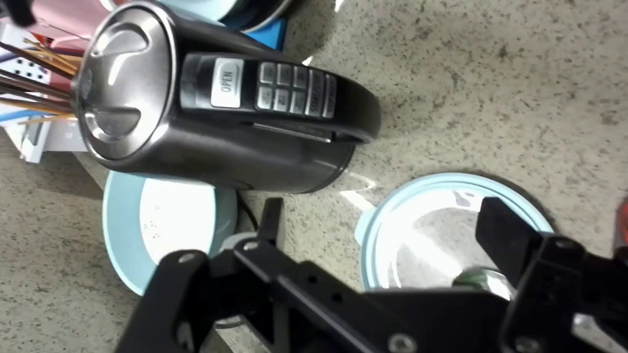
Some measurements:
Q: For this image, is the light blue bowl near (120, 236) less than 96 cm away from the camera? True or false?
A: True.
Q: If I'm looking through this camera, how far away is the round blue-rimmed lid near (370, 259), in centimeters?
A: Close to 40.1 cm.
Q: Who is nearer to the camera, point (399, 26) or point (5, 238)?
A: Should be point (399, 26).
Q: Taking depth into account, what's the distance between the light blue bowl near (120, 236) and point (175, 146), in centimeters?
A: I'd say 33.5 cm.
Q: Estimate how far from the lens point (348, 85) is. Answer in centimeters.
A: Maybe 24.4 cm.
